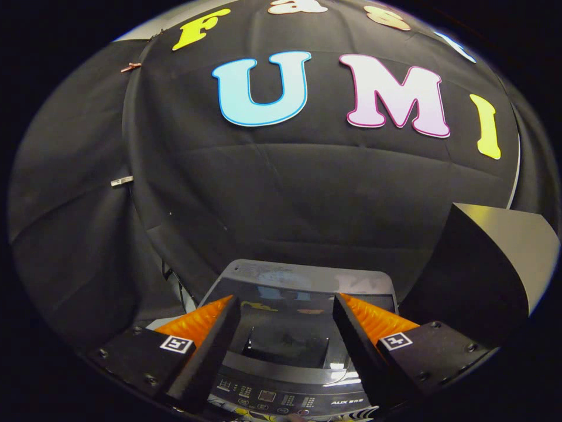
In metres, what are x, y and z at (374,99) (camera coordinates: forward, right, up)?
(0.407, 0.261, 0.367)

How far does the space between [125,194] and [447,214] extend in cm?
128.2

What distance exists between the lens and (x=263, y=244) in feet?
2.303

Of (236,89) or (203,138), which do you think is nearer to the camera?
(236,89)

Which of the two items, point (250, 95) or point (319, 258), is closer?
point (250, 95)

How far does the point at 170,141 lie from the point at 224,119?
9.71 inches

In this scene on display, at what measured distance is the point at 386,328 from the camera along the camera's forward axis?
79 millimetres

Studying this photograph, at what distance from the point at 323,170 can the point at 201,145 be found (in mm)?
412

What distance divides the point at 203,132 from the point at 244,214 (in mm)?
359

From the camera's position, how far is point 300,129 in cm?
49.9

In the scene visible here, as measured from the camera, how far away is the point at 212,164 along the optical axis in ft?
1.971

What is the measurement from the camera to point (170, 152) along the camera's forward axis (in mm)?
613

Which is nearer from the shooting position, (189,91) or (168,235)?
(189,91)

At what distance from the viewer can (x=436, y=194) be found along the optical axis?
466 millimetres

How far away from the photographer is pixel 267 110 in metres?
0.489

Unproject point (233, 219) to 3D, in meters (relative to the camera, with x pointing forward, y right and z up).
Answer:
(0.682, -0.174, -0.034)

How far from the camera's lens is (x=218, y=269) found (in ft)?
2.751

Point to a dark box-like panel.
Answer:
(487, 264)
